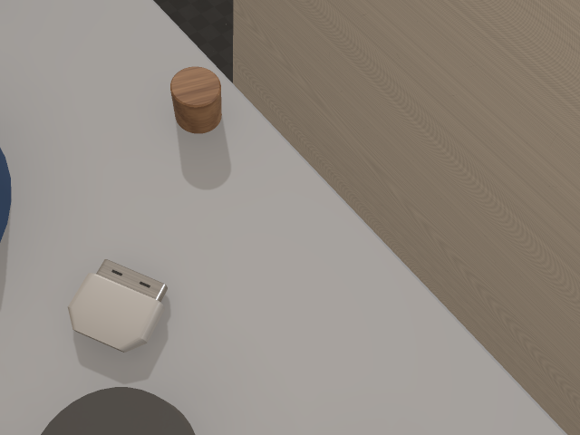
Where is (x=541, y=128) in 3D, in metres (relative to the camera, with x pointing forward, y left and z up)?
(0.495, -0.250, 0.089)

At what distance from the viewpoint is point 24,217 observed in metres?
0.19

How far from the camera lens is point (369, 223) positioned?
2.943ft

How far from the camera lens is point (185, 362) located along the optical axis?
6.99 inches

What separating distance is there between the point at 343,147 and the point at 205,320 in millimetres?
655

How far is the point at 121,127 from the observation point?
21.3 centimetres

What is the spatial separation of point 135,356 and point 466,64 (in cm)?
46.9

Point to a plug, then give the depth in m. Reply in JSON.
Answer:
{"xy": [117, 306], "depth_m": 0.174}

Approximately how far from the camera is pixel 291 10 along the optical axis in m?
0.70

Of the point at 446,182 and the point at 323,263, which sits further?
the point at 446,182

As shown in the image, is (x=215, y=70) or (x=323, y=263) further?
(x=215, y=70)

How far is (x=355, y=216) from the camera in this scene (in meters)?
0.21

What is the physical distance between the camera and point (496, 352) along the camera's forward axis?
81.6cm

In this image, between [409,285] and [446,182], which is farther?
[446,182]

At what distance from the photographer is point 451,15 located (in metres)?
0.50

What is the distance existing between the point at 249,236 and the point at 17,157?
10.0 centimetres

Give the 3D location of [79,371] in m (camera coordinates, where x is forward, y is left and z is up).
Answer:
(0.173, 0.073, -0.053)

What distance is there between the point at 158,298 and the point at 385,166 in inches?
24.05

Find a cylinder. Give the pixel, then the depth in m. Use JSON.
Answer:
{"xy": [197, 100], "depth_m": 0.199}
